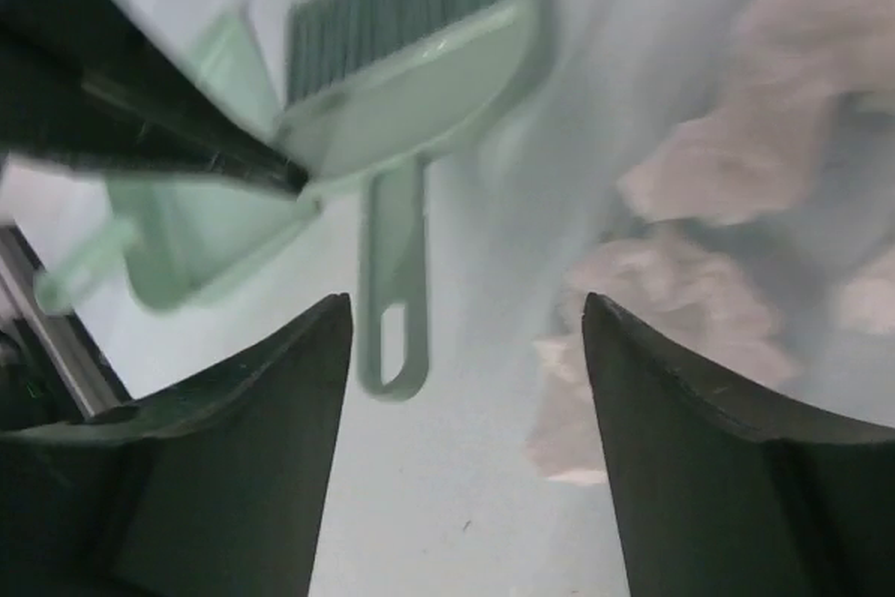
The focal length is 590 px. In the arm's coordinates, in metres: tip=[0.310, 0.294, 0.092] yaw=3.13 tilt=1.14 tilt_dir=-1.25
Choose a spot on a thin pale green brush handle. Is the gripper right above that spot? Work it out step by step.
Thin pale green brush handle: pixel (393, 278)
Going straight down, the gripper lands at: (585, 312)
Gap right in the image ~ -0.036 m
Gap up in the image ~ 0.011 m
Image right, in the arm's axes = (cos(yaw), sin(yaw)) = (cos(3.13), sin(3.13)) = (-1.000, 0.012)
Image up, in the arm's axes = (-sin(yaw), cos(yaw)) = (-0.012, -1.000)
Move = gap right * image right + gap up * image up = -0.036 * (-1.000, 0.012) + 0.011 * (-0.012, -1.000) = (0.036, -0.011) m
New position = tip + move = (0.310, 0.294) + (0.036, -0.011) = (0.346, 0.283) m
Length of the move = sqrt(0.036**2 + (-0.011)**2) = 0.038 m
Lined up (within 0.02 m)? 0.038 >= 0.02, so no
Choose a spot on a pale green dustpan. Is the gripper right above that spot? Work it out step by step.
Pale green dustpan: pixel (189, 237)
Going straight down, the gripper lands at: (585, 312)
Gap right in the image ~ -0.254 m
Gap up in the image ~ 0.049 m
Image right, in the arm's axes = (cos(yaw), sin(yaw)) = (cos(3.13), sin(3.13)) = (-1.000, 0.012)
Image up, in the arm's axes = (-sin(yaw), cos(yaw)) = (-0.012, -1.000)
Move = gap right * image right + gap up * image up = -0.254 * (-1.000, 0.012) + 0.049 * (-0.012, -1.000) = (0.253, -0.052) m
New position = tip + move = (0.310, 0.294) + (0.253, -0.052) = (0.563, 0.242) m
Length of the move = sqrt(0.253**2 + (-0.052)**2) = 0.258 m
Lined up (within 0.02 m)? 0.258 >= 0.02, so no
